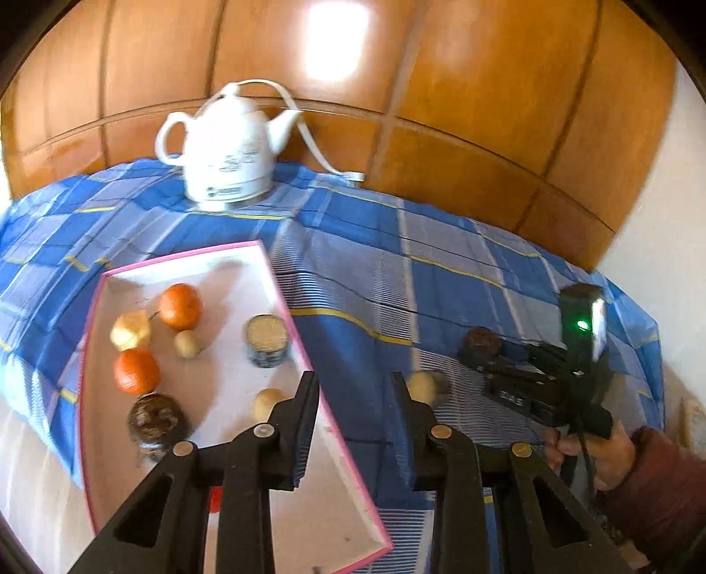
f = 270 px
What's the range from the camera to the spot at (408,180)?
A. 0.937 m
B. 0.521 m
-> B
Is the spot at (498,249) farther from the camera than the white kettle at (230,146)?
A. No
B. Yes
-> B
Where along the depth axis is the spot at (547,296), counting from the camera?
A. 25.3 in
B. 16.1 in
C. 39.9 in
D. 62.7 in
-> B
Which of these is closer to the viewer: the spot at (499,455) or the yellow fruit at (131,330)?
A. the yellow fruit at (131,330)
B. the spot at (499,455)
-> B
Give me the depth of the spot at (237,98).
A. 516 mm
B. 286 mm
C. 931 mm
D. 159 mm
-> B
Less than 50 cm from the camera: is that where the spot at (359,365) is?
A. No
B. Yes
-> B
